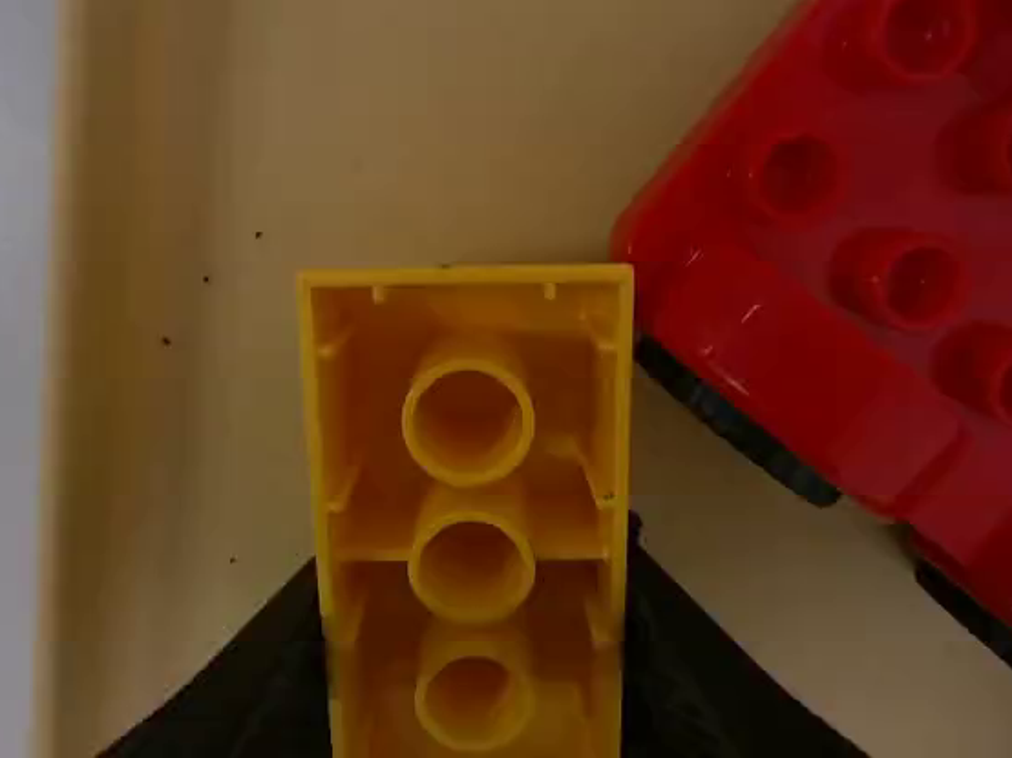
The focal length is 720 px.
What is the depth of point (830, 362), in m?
0.065
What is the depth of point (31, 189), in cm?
9.2
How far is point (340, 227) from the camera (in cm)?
9.0
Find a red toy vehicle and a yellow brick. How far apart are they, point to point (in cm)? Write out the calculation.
Red toy vehicle: at (843, 247), depth ~ 6.9 cm
Yellow brick: at (472, 322), depth ~ 7.9 cm
Offset across the image ~ 3.7 cm
Depth offset = 7.9 - 6.9 = 1.0 cm
Straight-line distance = sqrt(offset across the image**2 + depth offset**2) = sqrt(3.7**2 + 1.0**2) = 3.8 cm
